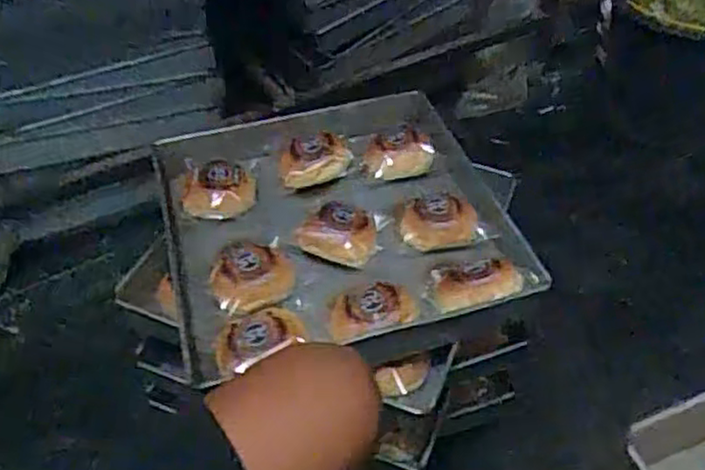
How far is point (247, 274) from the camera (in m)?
0.797
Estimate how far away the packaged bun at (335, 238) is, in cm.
86.7
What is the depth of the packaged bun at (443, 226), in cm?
88.5
